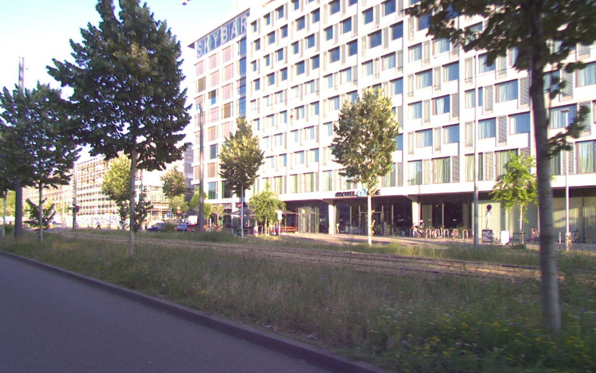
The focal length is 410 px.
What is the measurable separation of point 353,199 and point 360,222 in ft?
9.13

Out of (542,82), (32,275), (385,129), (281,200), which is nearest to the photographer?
(542,82)

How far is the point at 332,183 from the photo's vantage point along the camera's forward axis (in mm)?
48072

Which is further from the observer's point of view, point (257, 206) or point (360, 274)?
point (257, 206)

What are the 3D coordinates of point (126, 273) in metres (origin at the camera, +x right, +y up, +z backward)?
(-4.02, -1.98, -9.45)

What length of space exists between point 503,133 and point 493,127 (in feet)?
3.43

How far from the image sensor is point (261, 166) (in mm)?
26753

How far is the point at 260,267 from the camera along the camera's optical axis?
9.29 metres

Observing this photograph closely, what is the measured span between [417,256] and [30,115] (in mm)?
17561

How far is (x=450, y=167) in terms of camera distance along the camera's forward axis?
3793 cm

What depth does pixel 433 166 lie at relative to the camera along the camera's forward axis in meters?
39.4

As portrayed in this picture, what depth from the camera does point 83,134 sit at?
1086cm

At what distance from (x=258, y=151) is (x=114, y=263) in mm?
15598

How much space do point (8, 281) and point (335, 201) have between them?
42449 mm

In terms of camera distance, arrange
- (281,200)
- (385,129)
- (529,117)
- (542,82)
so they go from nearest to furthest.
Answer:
1. (542,82)
2. (385,129)
3. (529,117)
4. (281,200)

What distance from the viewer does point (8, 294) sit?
7.78m

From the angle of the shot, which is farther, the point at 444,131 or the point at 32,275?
the point at 444,131

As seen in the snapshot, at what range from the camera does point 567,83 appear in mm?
4092

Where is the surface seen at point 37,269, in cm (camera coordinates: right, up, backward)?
(-772, -237, -1193)

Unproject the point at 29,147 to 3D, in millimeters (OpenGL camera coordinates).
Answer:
(-11574, 1631, -17628)

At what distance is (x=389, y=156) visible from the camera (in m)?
18.9

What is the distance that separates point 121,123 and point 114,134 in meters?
0.46
